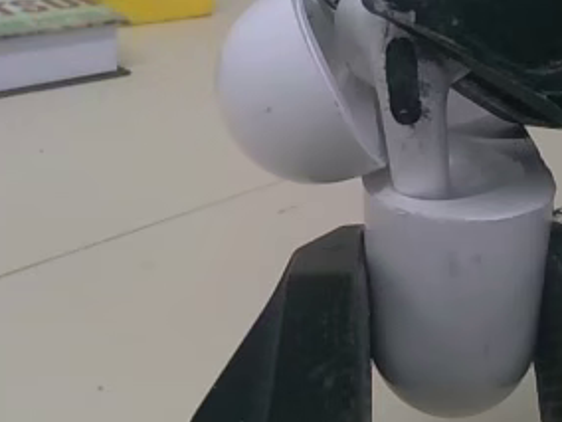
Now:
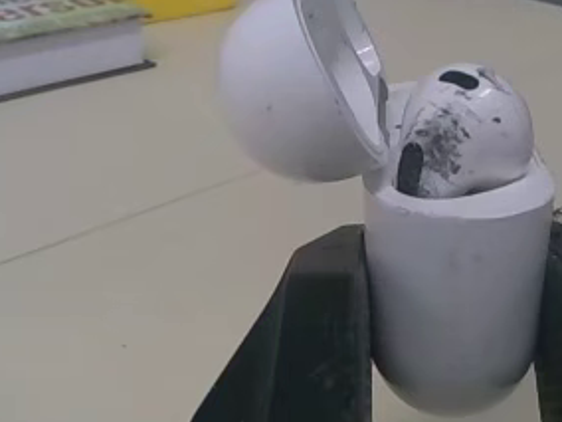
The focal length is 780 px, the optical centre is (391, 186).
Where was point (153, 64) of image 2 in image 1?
[127, 72]
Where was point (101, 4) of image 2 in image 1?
[76, 6]
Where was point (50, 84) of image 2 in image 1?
[18, 87]
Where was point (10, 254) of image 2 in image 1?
out of view
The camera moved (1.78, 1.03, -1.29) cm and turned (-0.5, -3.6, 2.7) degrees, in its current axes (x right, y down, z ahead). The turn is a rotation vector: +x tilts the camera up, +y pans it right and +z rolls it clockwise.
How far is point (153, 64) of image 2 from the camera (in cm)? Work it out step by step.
Same point in image 1: (127, 72)
Lens distortion: small
With the camera's turn undone = (127, 72) rotated by (0.5, 3.6, -2.7) degrees = (175, 78)
Parallax in x = 175 - 153 = 22 px
Pixels from centre = 175 - 391 = -216 px
Depth = (focal length * move right - pixels from centre * move ahead) / parallax = (780 * 1.78 - (-216) * (-1.29)) / 22 = (1388.4 - 278.64) / 22 = 1109.76 / 22 = 50.4 cm
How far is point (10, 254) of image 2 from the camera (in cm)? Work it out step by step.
Same point in image 1: out of view, so can't triangulate
Depth by eye ~ 30.0 cm
